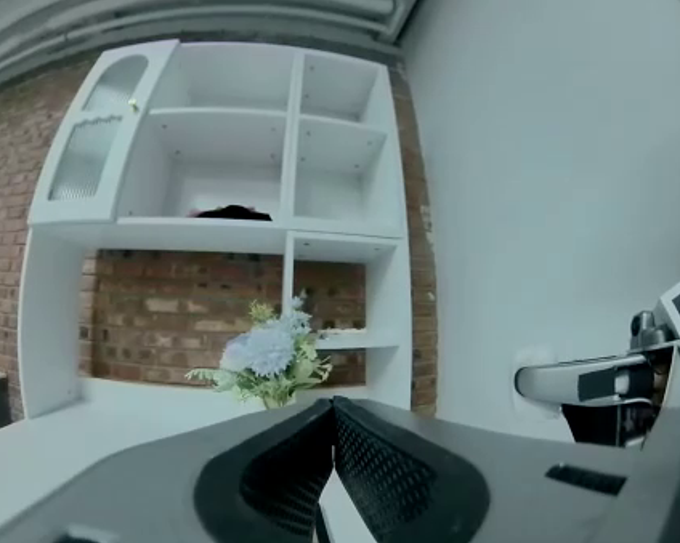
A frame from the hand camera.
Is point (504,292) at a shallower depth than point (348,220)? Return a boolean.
True

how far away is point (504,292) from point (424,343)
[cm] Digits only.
35.9

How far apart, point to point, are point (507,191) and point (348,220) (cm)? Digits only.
50.1

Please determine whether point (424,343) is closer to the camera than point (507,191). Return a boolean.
False

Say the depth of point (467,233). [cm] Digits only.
78.7

